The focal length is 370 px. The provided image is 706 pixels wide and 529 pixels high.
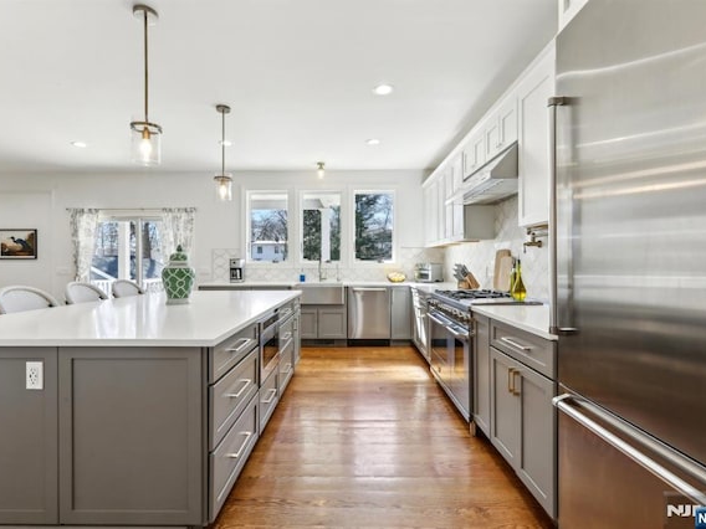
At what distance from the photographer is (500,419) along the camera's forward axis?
206 centimetres

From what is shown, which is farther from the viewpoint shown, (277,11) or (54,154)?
(54,154)

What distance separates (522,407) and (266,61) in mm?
2747

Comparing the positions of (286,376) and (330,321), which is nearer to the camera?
(286,376)

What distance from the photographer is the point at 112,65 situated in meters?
2.68

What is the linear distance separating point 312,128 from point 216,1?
200cm

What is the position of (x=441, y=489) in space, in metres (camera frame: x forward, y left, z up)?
(1.88, -0.45, -1.14)

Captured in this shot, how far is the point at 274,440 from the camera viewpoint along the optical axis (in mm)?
2387

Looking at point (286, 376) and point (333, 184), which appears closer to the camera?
point (286, 376)

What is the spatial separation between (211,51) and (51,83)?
5.09 ft

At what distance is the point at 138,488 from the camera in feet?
4.65

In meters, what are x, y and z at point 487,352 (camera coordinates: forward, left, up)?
(2.22, -0.80, -0.52)

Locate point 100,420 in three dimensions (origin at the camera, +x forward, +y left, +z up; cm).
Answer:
(142, 99, -61)

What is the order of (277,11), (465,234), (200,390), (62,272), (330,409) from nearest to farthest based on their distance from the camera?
(200,390) → (277,11) → (330,409) → (465,234) → (62,272)

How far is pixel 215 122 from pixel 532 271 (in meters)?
3.36

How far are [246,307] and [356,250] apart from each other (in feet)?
12.0

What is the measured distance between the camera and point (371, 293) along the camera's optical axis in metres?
5.31

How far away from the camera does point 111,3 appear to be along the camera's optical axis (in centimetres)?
206

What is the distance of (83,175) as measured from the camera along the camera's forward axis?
591 centimetres

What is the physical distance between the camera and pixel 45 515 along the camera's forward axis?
1411 millimetres

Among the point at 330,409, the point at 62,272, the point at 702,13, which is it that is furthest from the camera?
the point at 62,272

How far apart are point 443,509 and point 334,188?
4.87 meters

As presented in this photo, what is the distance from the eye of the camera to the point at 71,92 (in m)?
3.11
